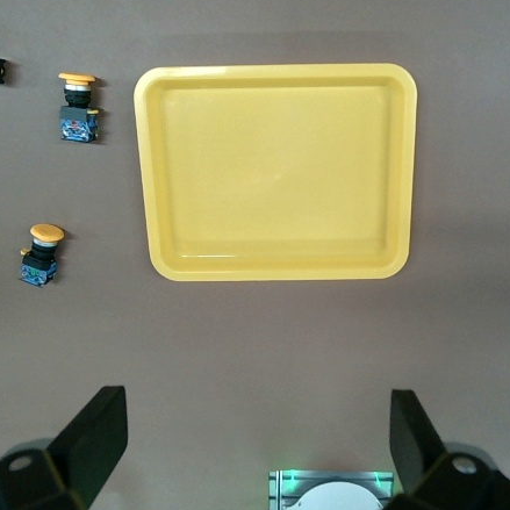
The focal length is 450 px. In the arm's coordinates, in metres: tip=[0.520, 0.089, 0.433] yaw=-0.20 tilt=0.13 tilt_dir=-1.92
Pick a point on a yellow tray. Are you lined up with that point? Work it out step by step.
Yellow tray: pixel (273, 71)
Going straight down, the gripper lands at: (288, 201)
Error right in the image ≈ -0.015 m
Error up in the image ≈ 0.159 m
Image right, in the arm's axes = (cos(yaw), sin(yaw)) = (cos(-0.20), sin(-0.20)) = (0.980, -0.199)
Image up, in the arm's axes = (-sin(yaw), cos(yaw)) = (0.199, 0.980)
Move = error right × image right + error up × image up = -0.015 × (0.980, -0.199) + 0.159 × (0.199, 0.980) = (0.017, 0.159) m
Target = tip + move = (0.520, 0.089) + (0.017, 0.159) = (0.537, 0.248) m
Distance to move = √(0.017² + 0.159²) = 0.160 m
Lined up (within 0.02 m)? 0.160 ≥ 0.02, so no
